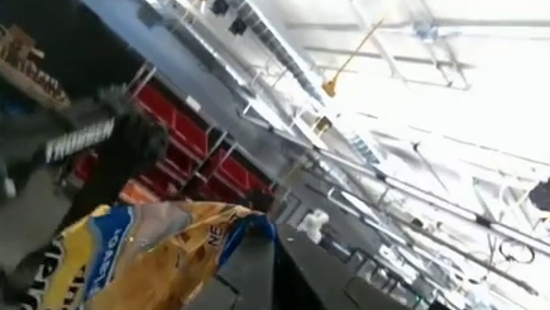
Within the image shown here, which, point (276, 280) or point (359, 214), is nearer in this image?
point (276, 280)

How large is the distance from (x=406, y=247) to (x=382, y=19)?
9.763 feet

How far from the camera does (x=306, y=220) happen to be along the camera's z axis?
376.0 cm

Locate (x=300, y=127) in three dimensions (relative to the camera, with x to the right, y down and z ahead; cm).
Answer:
(31.3, -36.2, 548.8)

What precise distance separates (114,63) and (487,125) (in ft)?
12.283

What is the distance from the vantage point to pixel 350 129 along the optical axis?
17.871 ft

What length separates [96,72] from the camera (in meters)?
4.044

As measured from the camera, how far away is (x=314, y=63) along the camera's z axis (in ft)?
16.236

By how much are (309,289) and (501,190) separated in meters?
5.048

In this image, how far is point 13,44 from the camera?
266.3 cm

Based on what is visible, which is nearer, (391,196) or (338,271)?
(338,271)

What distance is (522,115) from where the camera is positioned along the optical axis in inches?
142.74

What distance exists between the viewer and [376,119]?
520.1 centimetres

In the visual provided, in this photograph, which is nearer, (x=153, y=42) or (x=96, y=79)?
(x=96, y=79)

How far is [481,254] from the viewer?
499.2cm

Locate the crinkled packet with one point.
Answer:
(139, 275)

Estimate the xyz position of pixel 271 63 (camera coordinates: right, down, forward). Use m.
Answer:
(-0.066, -1.142, 5.221)

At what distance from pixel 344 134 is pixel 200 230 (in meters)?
5.473
